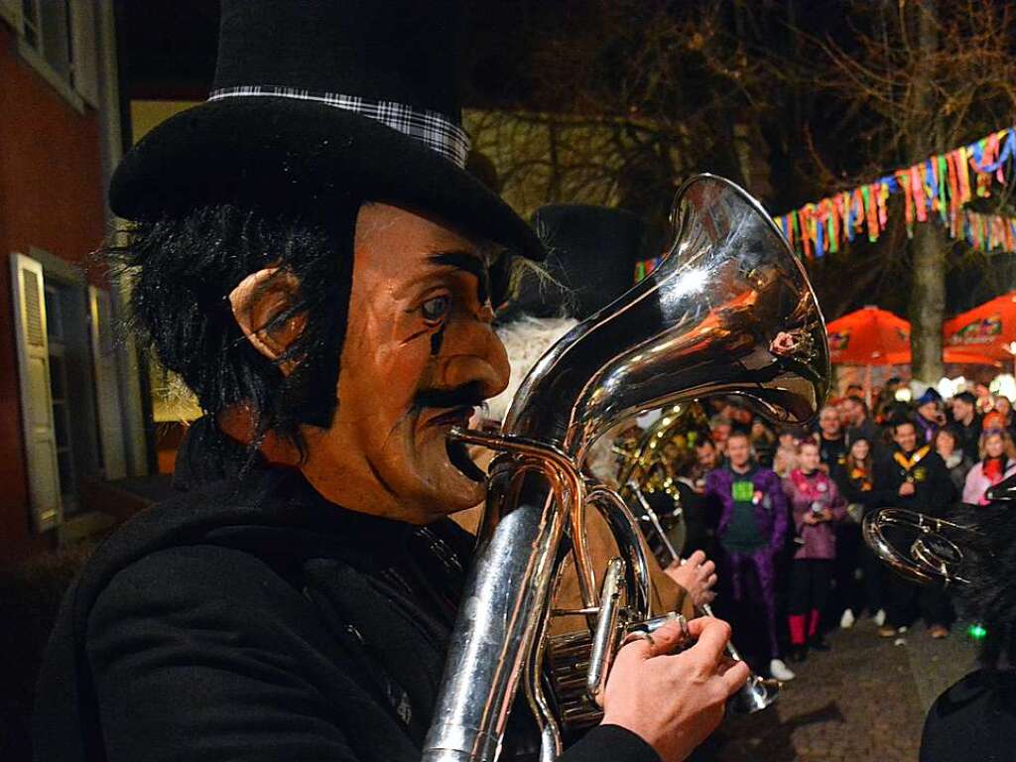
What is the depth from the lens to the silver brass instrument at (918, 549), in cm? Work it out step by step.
Edges: (862, 519), (974, 534)
Actual size across the view ~ 24.1 cm
Apparent size = sqrt((974 - 862)**2 + (534 - 519)**2) = 113 px
Focal length ~ 890 px
Depth = focal length * actual size / apparent size = 890 * 24.1 / 113 = 189.8 cm
